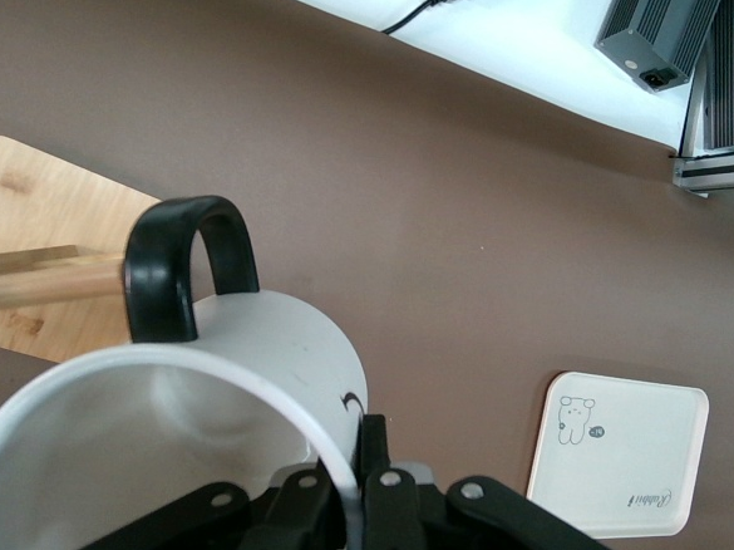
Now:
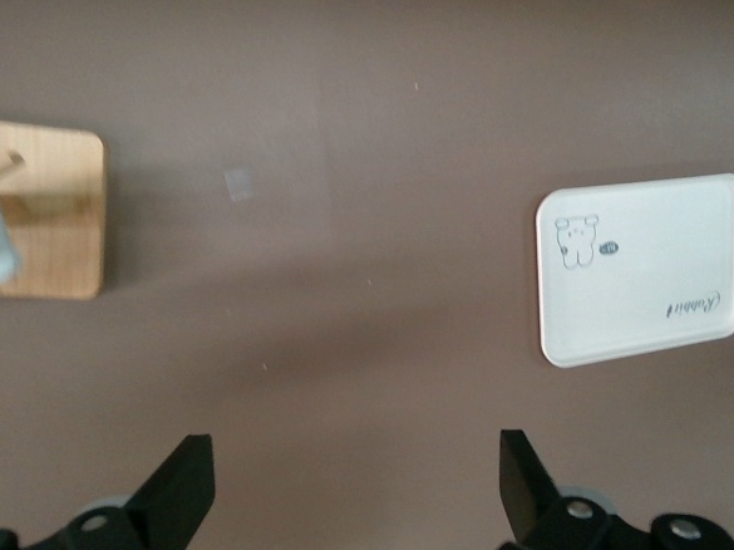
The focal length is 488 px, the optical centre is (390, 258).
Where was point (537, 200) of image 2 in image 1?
[551, 375]
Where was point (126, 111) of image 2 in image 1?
[220, 194]
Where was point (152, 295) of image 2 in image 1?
hidden
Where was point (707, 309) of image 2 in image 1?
[659, 505]
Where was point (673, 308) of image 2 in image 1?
[634, 499]
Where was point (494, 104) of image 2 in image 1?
[538, 281]
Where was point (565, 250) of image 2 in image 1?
[562, 426]
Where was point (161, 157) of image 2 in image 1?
hidden
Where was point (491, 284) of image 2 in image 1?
[495, 444]
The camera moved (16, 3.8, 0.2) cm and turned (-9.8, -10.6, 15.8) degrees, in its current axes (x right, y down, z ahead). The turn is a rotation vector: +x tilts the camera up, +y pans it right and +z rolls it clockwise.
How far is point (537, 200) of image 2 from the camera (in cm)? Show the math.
In image 1: (551, 375)
Lens distortion: small
Corrected for the turn = (551, 375) rotated by (9.8, 10.6, -15.8) degrees = (671, 233)
Parallax in x = 671 - 537 = 134 px
Pixels from centre = 671 - 390 = 281 px
Depth = (focal length * move right - pixels from centre * move ahead) / parallax = (488 * 16 - 281 * 0.2) / 134 = (7808 - 56.2) / 134 = 7751.8 / 134 = 57.8 cm
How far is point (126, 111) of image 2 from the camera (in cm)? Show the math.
In image 1: (220, 194)
Lens distortion: small
Corrected for the turn = (220, 194) rotated by (9.8, 10.6, -15.8) degrees = (290, 149)
Parallax in x = 290 - 126 = 164 px
Pixels from centre = 290 - 390 = -100 px
Depth = (focal length * move right - pixels from centre * move ahead) / parallax = (488 * 16 - (-100) * 0.2) / 164 = (7808 - (-20)) / 164 = 7828 / 164 = 47.7 cm
